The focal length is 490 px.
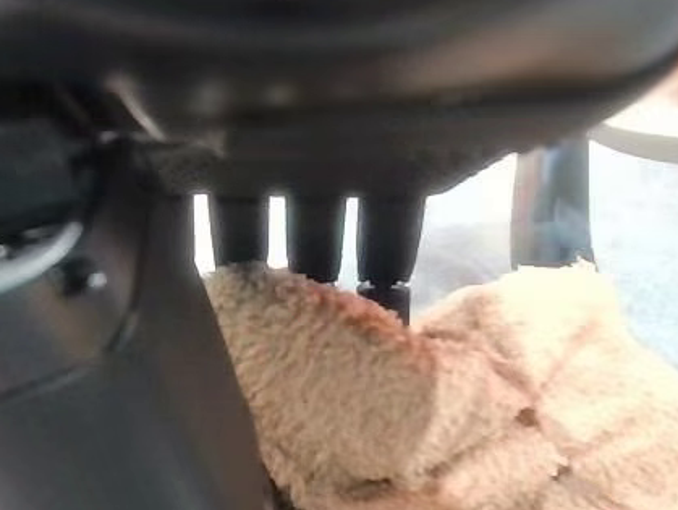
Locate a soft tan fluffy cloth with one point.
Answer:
(518,462)

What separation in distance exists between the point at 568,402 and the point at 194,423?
0.221 feet

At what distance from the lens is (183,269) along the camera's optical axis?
0.197 ft

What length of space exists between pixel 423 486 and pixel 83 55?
0.073m

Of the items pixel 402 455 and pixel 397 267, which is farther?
pixel 397 267

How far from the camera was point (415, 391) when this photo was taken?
79mm

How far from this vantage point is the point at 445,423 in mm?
78

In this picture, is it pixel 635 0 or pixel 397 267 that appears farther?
pixel 397 267

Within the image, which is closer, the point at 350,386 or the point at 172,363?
the point at 172,363

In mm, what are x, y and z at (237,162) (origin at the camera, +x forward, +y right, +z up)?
(62, -13, 11)

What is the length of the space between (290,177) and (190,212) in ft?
0.049

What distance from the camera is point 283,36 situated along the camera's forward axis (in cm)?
4.8

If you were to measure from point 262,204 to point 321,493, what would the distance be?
69mm

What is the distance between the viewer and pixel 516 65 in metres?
0.055

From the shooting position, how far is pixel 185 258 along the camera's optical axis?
0.062 m

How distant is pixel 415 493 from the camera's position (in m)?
0.076

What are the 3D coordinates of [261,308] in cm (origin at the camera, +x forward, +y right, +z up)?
(8.4, -1.4, -0.9)

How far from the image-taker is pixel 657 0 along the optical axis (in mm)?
53
